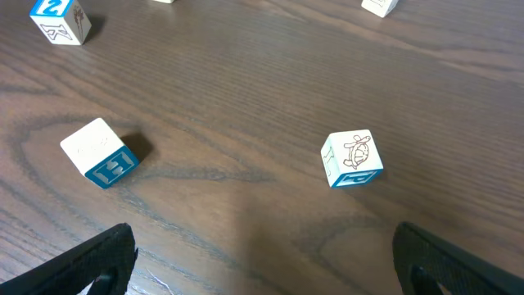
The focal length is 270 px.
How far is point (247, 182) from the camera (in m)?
0.19
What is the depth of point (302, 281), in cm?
16.6
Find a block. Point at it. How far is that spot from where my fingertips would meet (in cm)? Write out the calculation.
Where the fingertips would meet: at (259, 244), depth ≈ 9.5 cm
Block: at (101, 156), depth ≈ 16.7 cm
Forward = object depth − fingertip depth = 16.7 − 9.5 = 7.2 cm
Right of the fingertips ≈ -10.0 cm
Down from the fingertips ≈ -2.9 cm
Total distance = √(forward² + right² + down²) = √(7.2² + (-10.0)² + (-2.9)²) = 12.7 cm
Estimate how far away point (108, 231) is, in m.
0.09
